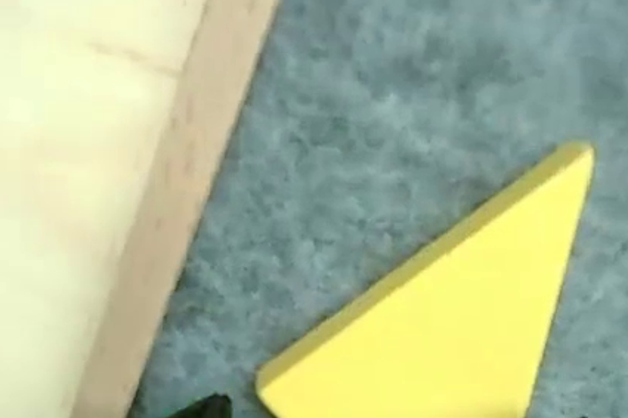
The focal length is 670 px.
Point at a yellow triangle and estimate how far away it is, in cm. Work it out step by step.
Pixel: (407, 392)
Edges: (325, 321), (533, 379)
Size in the image = sqrt((533 - 325)^2 + (379 - 321)^2) = 216 px
Physical size: about 3.8 cm
Distance = focal length * physical size / size in the image = 670 * 3.8 / 216 = 11.8 cm
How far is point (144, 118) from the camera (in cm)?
10.9
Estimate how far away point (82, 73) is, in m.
0.107
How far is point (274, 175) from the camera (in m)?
0.115
